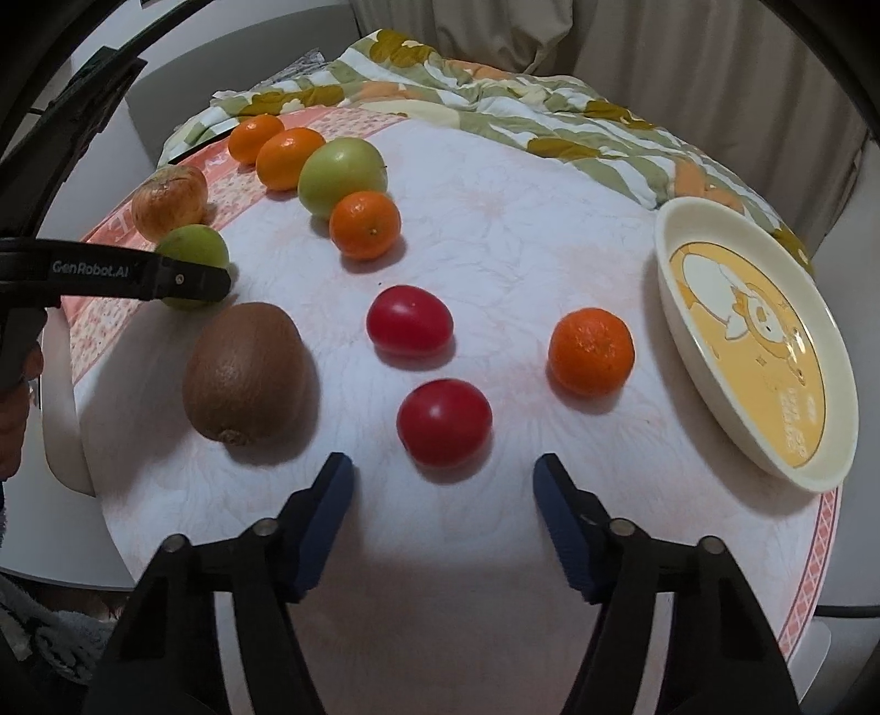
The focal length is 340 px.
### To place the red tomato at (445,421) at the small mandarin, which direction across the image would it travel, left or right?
right

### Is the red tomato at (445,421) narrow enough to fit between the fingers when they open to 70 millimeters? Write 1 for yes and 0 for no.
1

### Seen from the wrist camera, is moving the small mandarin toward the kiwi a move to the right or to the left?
left

